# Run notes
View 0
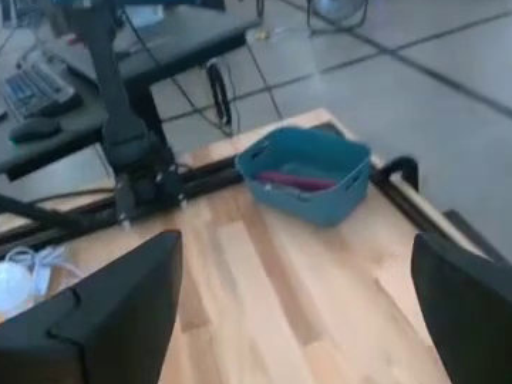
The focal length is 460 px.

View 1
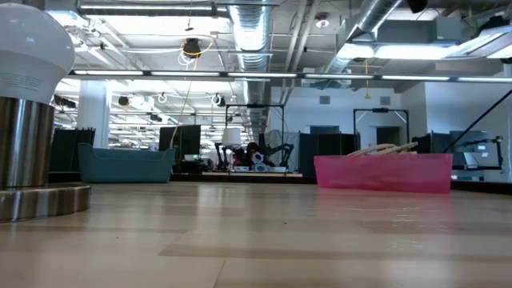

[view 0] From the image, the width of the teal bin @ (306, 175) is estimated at 22.0 cm.
